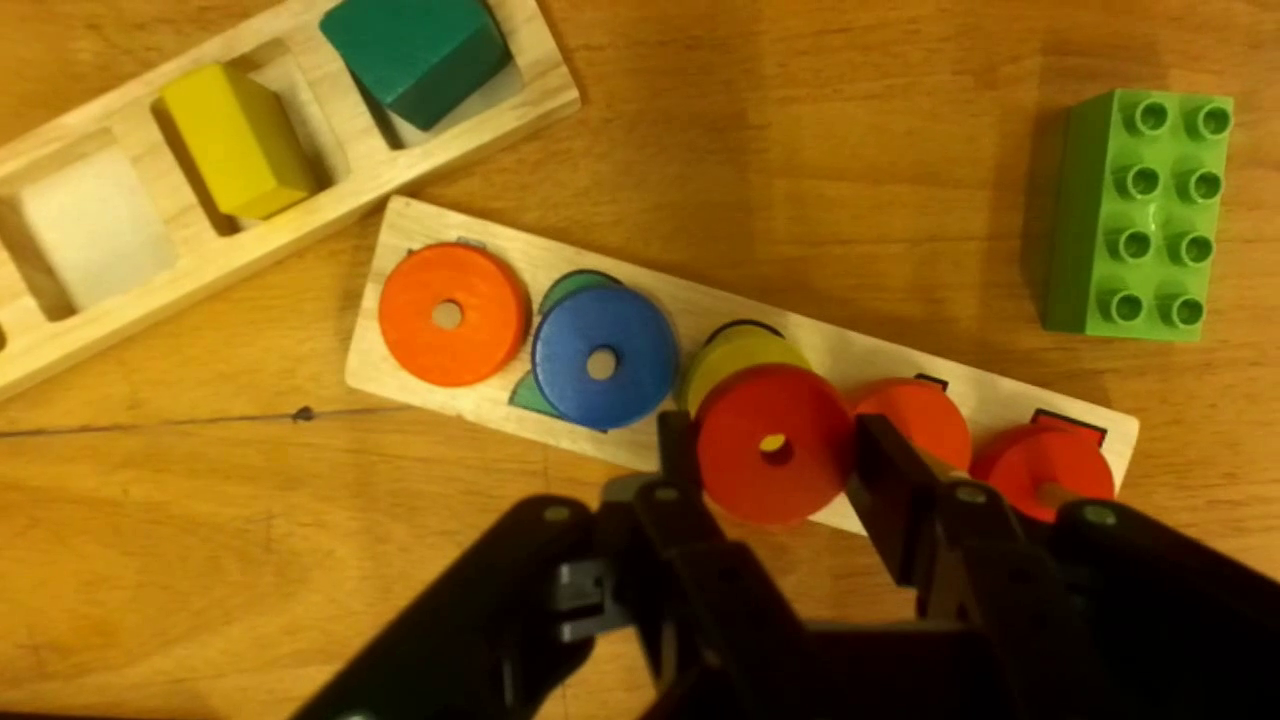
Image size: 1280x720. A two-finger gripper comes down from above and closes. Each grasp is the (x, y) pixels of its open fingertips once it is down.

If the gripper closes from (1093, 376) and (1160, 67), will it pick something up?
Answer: Yes

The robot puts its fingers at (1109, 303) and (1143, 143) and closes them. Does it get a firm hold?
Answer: No

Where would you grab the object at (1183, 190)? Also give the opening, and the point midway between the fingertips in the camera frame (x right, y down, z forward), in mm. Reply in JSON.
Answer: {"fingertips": [[1103, 366], [1139, 71]], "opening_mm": 81, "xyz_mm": [133, -40, 204]}

